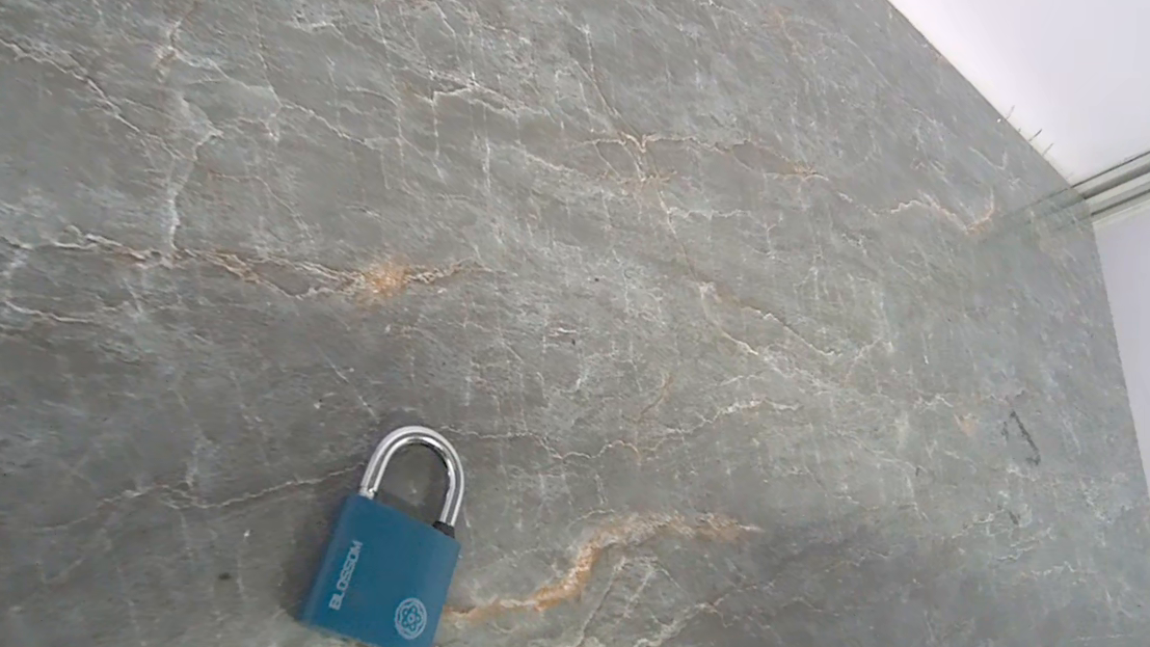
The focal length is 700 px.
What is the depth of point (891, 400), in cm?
38.9
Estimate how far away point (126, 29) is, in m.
0.200
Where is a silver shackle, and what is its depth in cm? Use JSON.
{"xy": [401, 436], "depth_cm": 21.1}
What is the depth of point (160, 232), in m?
0.193
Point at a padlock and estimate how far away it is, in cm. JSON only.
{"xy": [388, 562], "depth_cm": 19.3}
